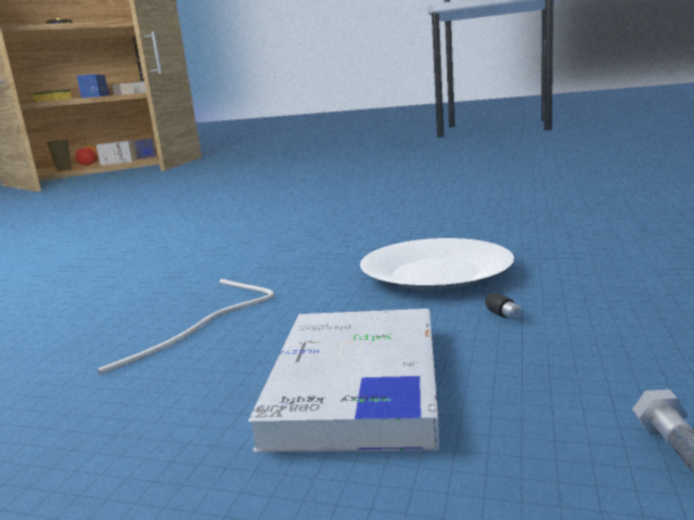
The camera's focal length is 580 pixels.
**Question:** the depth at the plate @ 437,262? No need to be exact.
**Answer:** The distance from the camera to the plate @ 437,262 is 71 cm.

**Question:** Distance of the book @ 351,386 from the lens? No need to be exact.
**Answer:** From the lens, the book @ 351,386 is about 40 cm away.

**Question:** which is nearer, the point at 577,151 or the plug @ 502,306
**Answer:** Looking at the point at 577,151 and the plug @ 502,306, the camera sits closer to the plug @ 502,306.

